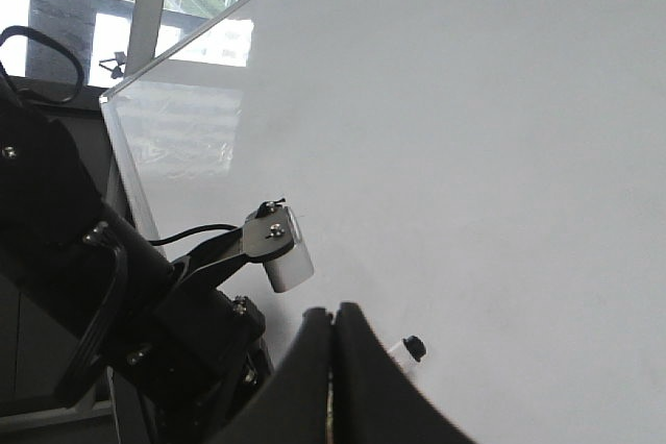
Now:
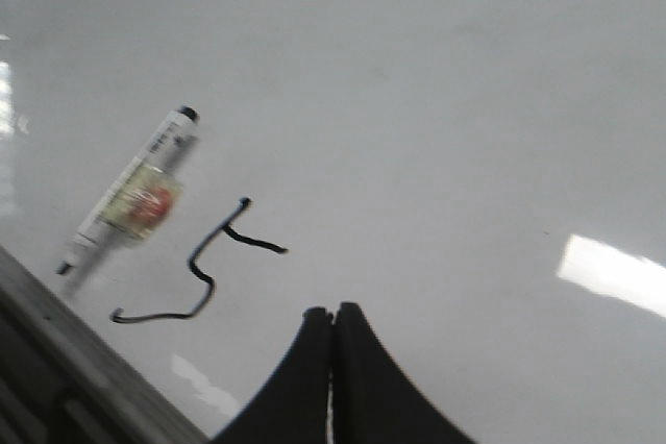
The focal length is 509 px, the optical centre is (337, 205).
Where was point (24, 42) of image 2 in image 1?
[269, 132]
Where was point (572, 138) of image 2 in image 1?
out of view
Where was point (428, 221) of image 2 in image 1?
out of view
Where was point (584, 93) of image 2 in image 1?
out of view
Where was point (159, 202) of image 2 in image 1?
hidden
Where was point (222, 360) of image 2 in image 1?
out of view
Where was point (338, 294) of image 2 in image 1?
out of view
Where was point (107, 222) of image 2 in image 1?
hidden
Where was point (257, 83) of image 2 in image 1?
[489, 311]
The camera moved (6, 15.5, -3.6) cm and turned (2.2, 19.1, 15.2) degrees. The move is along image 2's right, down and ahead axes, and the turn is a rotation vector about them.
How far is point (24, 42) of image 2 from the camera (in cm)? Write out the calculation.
In image 1: (269, 132)
Lens distortion: small
Corrected for the turn = (269, 132) rotated by (-2.2, -19.1, -15.2) degrees = (67, 191)
Disparity in y = 191 - 42 = 149 px
Pixels from centre = 191 - 205 = -14 px
Depth = (focal length × move down - pixels from centre × move ahead) / disparity = (509 × 15.5 - (-14) × (-3.6)) / 149 = (7889.5 - 50.4) / 149 = 7839.1 / 149 = 52.6 cm
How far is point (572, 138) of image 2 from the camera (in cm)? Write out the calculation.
In image 1: out of view, so can't triangulate
Depth ≈ 25.8 cm
